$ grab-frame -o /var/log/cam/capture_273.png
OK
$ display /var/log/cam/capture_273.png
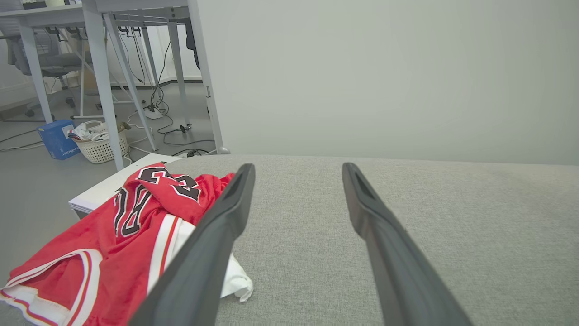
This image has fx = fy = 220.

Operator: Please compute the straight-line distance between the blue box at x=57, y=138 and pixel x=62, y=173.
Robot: 8.9 in
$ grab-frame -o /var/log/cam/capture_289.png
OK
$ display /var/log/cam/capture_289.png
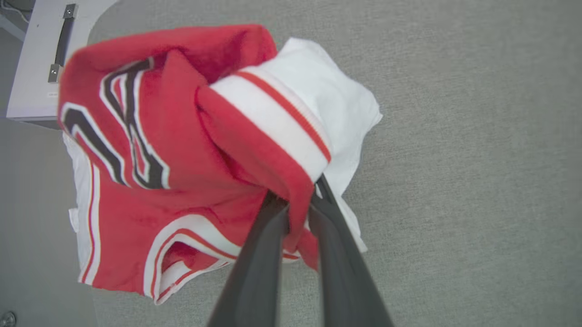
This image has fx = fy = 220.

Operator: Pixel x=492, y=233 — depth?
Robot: 7.4 in
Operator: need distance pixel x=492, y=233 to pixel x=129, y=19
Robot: 17.6 in
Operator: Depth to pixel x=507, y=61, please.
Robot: 8.0 in
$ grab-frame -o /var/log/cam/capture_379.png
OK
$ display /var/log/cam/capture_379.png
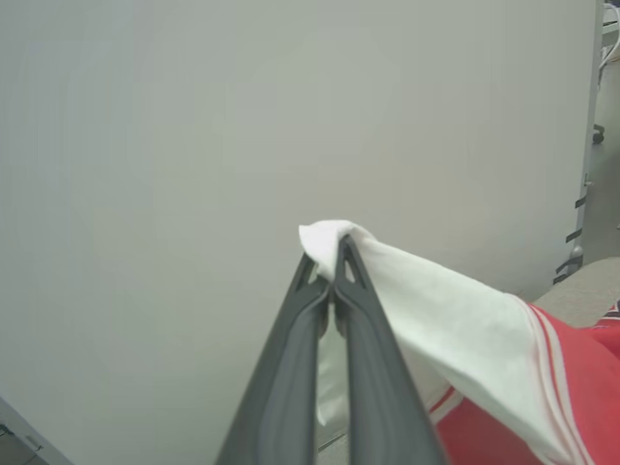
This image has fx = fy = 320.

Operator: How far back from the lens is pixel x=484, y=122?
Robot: 20.6 in
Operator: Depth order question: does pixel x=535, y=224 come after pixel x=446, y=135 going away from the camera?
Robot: yes
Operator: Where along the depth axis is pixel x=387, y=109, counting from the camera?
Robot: 17.9 in
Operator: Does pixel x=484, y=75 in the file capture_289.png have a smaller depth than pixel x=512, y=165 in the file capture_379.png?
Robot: yes
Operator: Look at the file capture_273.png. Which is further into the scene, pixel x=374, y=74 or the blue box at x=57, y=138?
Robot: the blue box at x=57, y=138
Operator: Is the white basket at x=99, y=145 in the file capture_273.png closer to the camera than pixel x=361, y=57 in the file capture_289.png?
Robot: no
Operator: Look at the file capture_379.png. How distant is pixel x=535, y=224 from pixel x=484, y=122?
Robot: 11.5 in
